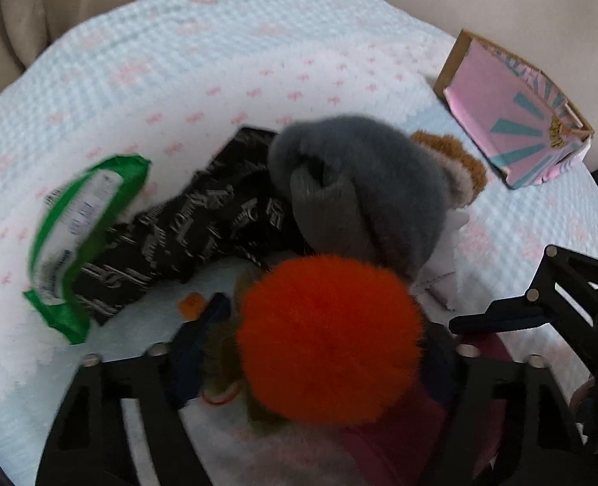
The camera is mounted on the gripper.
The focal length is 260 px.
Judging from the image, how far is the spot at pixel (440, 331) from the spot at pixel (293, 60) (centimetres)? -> 28 cm
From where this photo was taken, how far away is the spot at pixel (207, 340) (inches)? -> 3 in
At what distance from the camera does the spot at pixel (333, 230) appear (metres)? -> 0.11 m
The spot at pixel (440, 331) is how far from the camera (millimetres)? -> 79 mm
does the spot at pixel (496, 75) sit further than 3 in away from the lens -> yes
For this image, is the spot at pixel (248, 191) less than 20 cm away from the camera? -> yes
